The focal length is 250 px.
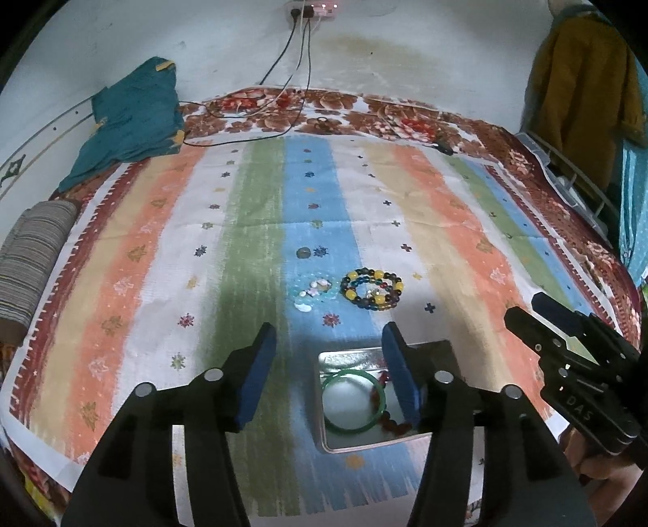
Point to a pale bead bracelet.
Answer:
[311, 294]

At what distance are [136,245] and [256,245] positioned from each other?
228mm

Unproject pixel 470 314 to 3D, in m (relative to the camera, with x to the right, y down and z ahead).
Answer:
(0.217, 0.071, 0.330)

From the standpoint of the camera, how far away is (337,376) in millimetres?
253

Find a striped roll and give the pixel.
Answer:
(32, 250)

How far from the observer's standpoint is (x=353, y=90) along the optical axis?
831 mm

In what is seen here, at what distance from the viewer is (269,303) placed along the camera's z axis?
30.8cm

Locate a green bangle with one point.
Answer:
(352, 427)

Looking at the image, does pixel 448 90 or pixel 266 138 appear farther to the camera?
pixel 448 90

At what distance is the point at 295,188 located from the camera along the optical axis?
0.482 meters

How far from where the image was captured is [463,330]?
1.014ft

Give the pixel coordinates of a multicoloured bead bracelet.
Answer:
(372, 290)

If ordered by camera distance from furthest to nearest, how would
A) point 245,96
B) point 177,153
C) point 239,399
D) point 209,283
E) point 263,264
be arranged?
point 245,96
point 177,153
point 263,264
point 209,283
point 239,399

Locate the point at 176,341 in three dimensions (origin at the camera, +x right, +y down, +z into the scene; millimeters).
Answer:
(-183, 90, 252)

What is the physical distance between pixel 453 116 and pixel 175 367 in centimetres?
127.9

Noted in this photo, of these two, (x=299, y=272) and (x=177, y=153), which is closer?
(x=299, y=272)

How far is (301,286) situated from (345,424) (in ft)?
0.611

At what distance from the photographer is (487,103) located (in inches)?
33.06

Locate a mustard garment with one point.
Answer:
[583,93]

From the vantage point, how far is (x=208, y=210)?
411mm

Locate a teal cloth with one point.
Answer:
(134, 122)

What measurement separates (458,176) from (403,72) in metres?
0.557

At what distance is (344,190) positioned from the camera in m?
0.492
